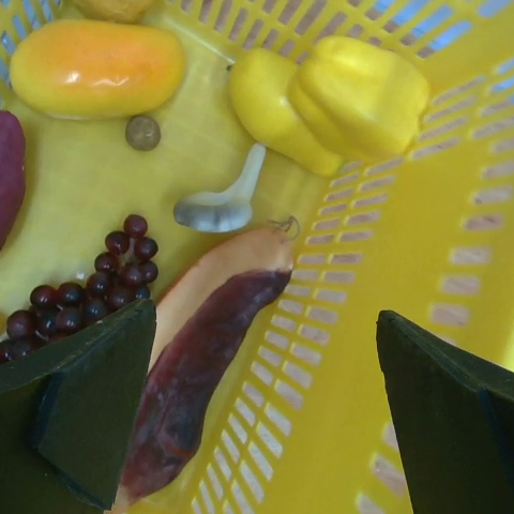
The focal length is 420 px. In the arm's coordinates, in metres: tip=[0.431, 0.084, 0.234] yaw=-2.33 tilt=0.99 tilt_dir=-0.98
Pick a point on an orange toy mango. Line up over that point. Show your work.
Orange toy mango: at (77, 69)
Where the gripper would land: (191, 300)
Gap right in the picture ≈ -0.087 m
Gap up in the picture ≈ 0.152 m
Picture right, in the arm's axes = (cos(yaw), sin(yaw)) = (cos(-2.33), sin(-2.33)) = (-0.688, -0.725)
Picture up, in the arm's axes = (-sin(yaw), cos(yaw)) = (0.725, -0.688)
Move = gap right × picture right + gap up × picture up = -0.087 × (-0.688, -0.725) + 0.152 × (0.725, -0.688) = (0.170, -0.042) m
New position = tip + move = (0.431, 0.084) + (0.170, -0.042) = (0.601, 0.042) m
Distance to move = √(0.170² + (-0.042)²) = 0.175 m
Lined up before moving (within 0.02 m)? 0.175 ≥ 0.02, so no
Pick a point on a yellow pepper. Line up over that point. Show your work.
Yellow pepper: at (360, 96)
Where the gripper would land: (191, 300)
Gap right in the picture ≈ 0.091 m
Gap up in the picture ≈ 0.137 m
Picture right, in the arm's axes = (cos(yaw), sin(yaw)) = (cos(-2.33), sin(-2.33)) = (-0.688, -0.725)
Picture up, in the arm's axes = (-sin(yaw), cos(yaw)) = (0.725, -0.688)
Move = gap right × picture right + gap up × picture up = 0.091 × (-0.688, -0.725) + 0.137 × (0.725, -0.688) = (0.037, -0.160) m
New position = tip + move = (0.431, 0.084) + (0.037, -0.160) = (0.468, -0.076) m
Distance to move = √(0.037² + (-0.160)²) = 0.164 m
Lined up before moving (within 0.02 m)? 0.164 ≥ 0.02, so no
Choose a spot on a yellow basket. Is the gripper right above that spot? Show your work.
Yellow basket: at (450, 235)
Where the gripper would land: (191, 300)
Gap right in the picture ≈ 0.115 m
Gap up in the picture ≈ 0.040 m
Picture right, in the arm's axes = (cos(yaw), sin(yaw)) = (cos(-2.33), sin(-2.33)) = (-0.688, -0.725)
Picture up, in the arm's axes = (-sin(yaw), cos(yaw)) = (0.725, -0.688)
Move = gap right × picture right + gap up × picture up = 0.115 × (-0.688, -0.725) + 0.040 × (0.725, -0.688) = (-0.050, -0.111) m
New position = tip + move = (0.431, 0.084) + (-0.050, -0.111) = (0.381, -0.027) m
Distance to move = √((-0.050)² + (-0.111)²) = 0.122 m
Lined up (within 0.02 m)? 0.122 ≥ 0.02, so no
